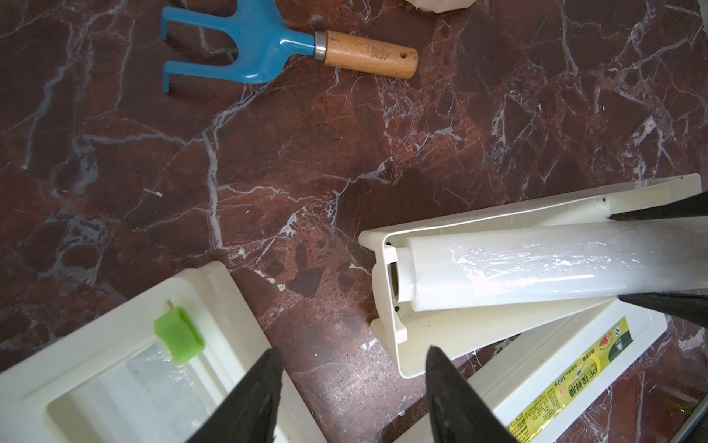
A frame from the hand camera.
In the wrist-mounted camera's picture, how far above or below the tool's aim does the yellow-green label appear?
Down 6.2 in

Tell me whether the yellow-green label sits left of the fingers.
No

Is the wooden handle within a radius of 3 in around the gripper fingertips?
No

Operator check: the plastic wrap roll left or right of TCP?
Right

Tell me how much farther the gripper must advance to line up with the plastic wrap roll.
3.1 in

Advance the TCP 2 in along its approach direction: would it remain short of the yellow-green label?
Yes

